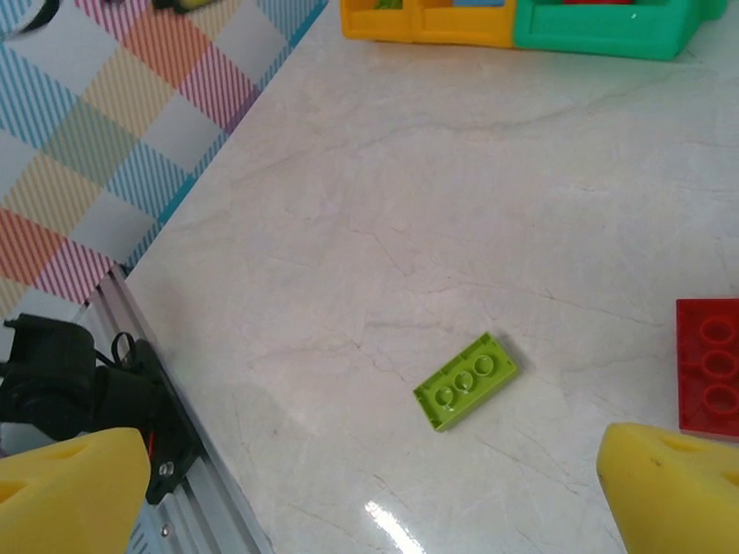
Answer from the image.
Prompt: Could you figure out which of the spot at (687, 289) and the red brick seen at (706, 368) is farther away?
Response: spot at (687, 289)

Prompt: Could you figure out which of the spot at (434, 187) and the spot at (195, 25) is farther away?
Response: spot at (195, 25)

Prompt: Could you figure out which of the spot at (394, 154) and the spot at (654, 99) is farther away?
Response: spot at (394, 154)

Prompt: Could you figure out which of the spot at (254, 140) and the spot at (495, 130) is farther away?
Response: spot at (254, 140)

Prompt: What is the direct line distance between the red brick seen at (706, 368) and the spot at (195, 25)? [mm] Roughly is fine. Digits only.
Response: 698

